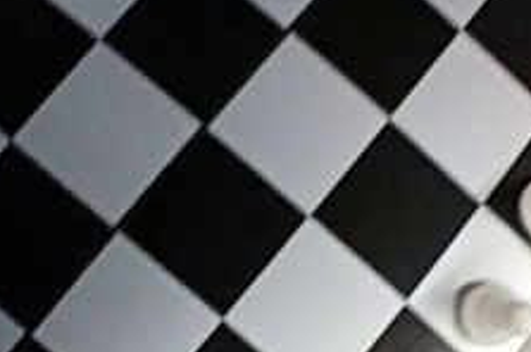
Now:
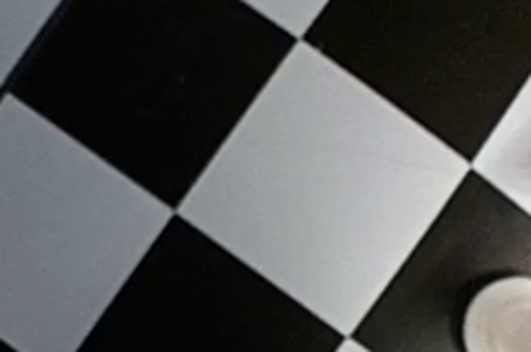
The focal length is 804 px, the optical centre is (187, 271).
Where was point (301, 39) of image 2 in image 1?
[310, 216]
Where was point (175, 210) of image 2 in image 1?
[222, 318]
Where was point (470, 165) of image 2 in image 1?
[405, 302]
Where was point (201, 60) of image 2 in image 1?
[246, 224]
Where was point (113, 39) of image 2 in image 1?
[191, 204]
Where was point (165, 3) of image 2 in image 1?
[226, 184]
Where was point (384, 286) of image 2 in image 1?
out of view
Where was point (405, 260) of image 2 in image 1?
out of view
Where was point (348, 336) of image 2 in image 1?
out of view
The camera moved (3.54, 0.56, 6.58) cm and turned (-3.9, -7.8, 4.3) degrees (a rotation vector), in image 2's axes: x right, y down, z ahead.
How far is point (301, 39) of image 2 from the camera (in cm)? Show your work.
Match in image 1: (310, 216)
Lens distortion: too large to triangulate
Depth by eye ~ 11.4 cm
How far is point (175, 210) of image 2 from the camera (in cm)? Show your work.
Match in image 1: (222, 318)
Lens distortion: small
Corrected for the turn = (222, 318) rotated by (3.9, 7.8, -4.3) degrees = (334, 257)
Disparity in x = 334 - 175 = 159 px
Pixels from centre = 334 - 187 = 147 px
Depth = (focal length * move right - pixels from centre * move ahead) / disparity = (804 * 3.54 - 147 * 6.58) / 159 = (2846.16 - 967.26) / 159 = 1878.9 / 159 = 11.8 cm
